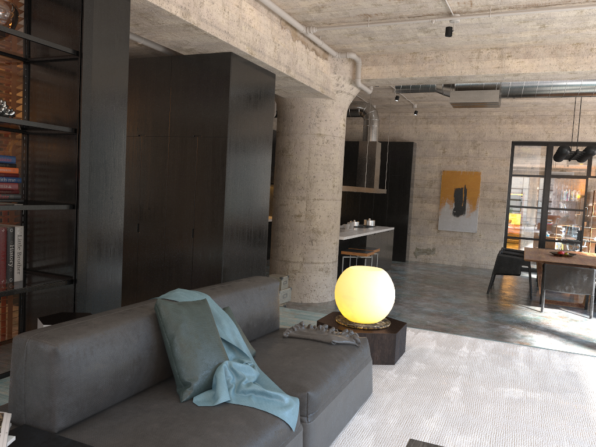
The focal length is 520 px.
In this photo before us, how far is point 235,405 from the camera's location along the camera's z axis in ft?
6.53

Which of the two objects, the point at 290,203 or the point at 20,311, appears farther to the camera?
the point at 290,203

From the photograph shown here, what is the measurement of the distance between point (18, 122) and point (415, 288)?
300 inches

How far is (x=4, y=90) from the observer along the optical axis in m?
3.59

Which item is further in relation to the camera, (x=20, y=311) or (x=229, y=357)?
(x=20, y=311)

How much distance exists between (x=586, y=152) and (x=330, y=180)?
4.20m

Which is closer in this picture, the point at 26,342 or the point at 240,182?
the point at 26,342

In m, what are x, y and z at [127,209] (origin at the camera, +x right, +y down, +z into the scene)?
(-1.90, -0.15, 5.77)

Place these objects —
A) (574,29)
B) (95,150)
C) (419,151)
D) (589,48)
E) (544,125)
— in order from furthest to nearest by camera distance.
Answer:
(419,151)
(544,125)
(589,48)
(574,29)
(95,150)

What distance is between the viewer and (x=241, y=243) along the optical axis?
5622 millimetres

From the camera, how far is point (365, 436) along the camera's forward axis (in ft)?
8.54

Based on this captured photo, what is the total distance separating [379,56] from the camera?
289 inches

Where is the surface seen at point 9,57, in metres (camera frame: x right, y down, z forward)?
(-2.02, -1.16, 3.60)

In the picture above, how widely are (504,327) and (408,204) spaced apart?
637 cm

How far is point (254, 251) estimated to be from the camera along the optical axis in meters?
5.92

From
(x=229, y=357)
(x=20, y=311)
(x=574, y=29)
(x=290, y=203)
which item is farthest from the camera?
(x=290, y=203)

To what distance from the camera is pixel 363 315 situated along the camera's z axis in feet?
12.4

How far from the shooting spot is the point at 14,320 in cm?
380

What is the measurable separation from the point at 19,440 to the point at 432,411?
7.06ft

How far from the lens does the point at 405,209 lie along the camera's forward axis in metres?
13.0

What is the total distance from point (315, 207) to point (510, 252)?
4333 mm

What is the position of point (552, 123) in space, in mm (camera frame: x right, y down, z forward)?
(5874, -2308, 11934)

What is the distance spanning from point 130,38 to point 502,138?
385 inches
